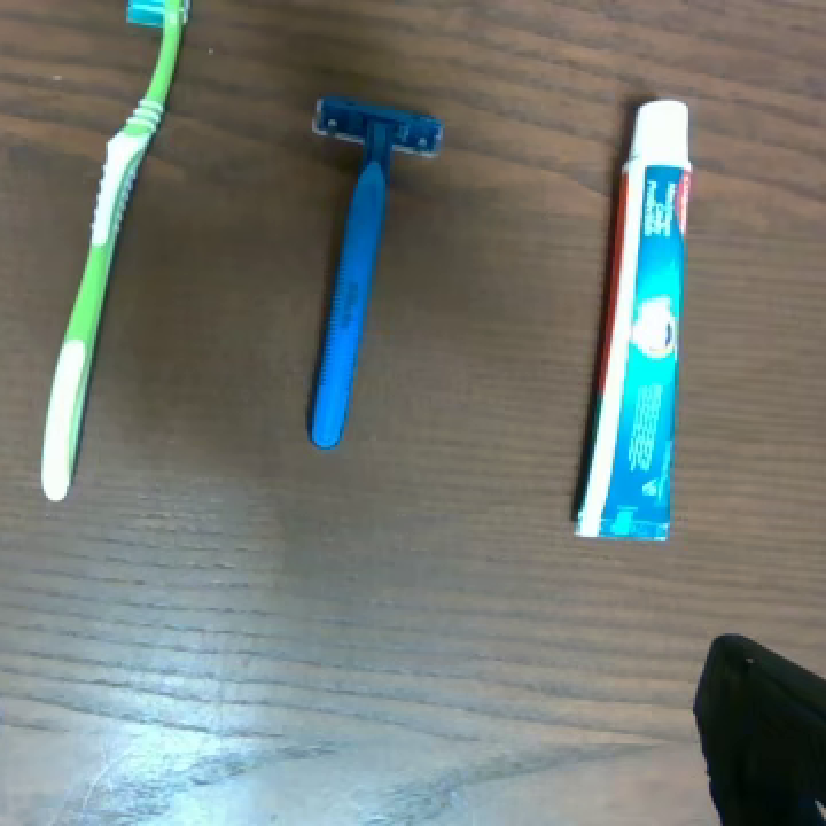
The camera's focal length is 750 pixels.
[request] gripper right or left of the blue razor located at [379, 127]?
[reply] left
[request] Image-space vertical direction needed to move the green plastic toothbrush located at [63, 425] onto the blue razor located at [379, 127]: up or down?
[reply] up
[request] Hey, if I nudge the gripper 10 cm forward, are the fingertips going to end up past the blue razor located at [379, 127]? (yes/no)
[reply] No
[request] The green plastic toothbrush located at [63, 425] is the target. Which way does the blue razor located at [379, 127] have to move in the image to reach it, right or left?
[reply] left
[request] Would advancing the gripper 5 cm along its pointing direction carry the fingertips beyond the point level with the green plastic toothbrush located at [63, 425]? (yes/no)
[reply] No
